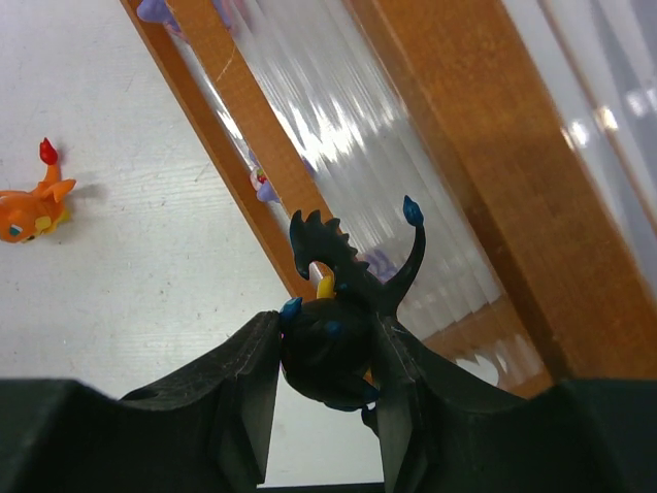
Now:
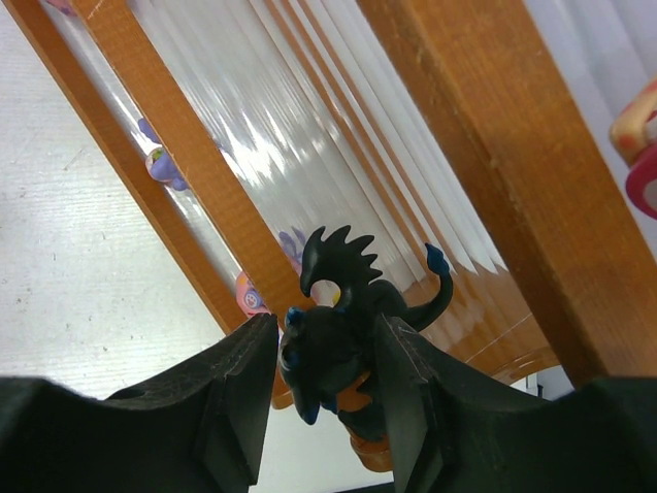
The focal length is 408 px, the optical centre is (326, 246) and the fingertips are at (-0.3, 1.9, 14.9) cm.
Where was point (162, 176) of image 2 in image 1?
[266, 199]
